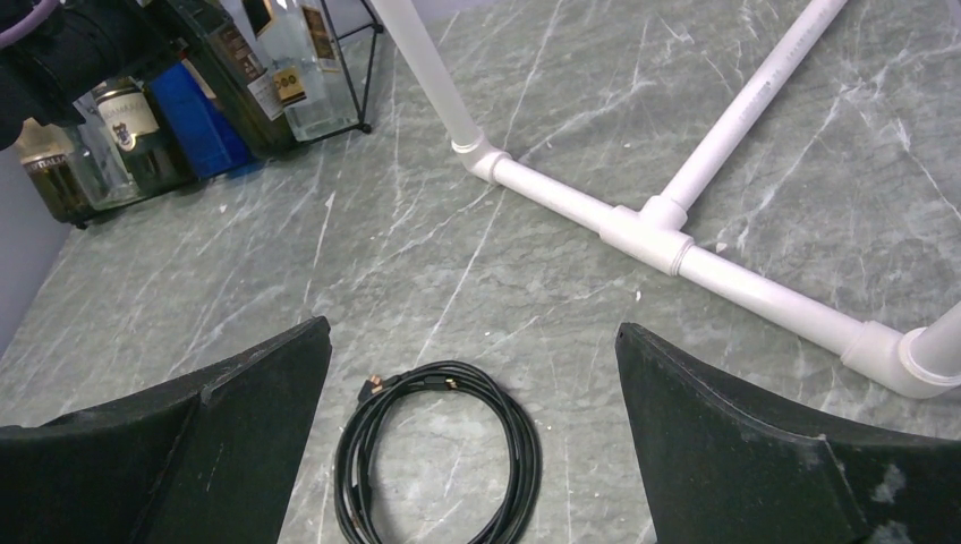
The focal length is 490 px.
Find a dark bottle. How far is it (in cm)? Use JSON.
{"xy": [231, 70], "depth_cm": 53.2}
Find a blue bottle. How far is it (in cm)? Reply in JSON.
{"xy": [214, 147], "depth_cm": 61.4}
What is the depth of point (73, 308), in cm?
66.0
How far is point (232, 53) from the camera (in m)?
0.53
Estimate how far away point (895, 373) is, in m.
0.28
